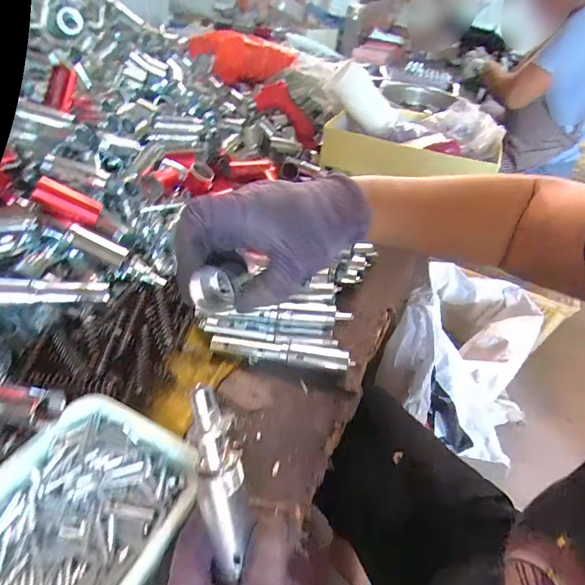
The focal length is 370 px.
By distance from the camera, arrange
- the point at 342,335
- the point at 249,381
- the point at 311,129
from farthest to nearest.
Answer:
the point at 311,129 → the point at 342,335 → the point at 249,381

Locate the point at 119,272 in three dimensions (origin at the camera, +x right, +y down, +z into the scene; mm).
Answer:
(-193, -22, 408)

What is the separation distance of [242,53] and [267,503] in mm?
776

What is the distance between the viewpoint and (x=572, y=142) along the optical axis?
120.1 centimetres

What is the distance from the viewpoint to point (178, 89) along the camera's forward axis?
2.027ft

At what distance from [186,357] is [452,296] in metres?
0.873

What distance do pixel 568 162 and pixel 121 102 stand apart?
140.2 centimetres

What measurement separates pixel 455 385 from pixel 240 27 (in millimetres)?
1905

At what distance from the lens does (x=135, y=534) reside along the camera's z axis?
23.9cm

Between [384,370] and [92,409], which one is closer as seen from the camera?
[92,409]

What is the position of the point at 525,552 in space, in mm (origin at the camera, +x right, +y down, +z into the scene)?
(130, 146, 205)

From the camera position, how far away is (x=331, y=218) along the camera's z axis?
24.4cm

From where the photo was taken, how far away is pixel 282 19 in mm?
1765

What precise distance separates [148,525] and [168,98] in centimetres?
62.0

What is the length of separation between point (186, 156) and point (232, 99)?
248 mm

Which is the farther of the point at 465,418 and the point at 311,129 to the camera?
the point at 465,418

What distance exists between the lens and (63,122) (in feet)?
1.495

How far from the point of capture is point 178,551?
0.202m

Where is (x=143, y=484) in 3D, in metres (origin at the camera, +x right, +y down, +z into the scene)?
(-0.105, 0.135, 0.259)

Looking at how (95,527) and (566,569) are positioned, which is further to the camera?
(95,527)

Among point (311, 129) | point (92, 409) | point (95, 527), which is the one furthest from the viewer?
point (311, 129)

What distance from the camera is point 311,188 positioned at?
24.5cm

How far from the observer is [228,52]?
2.308ft
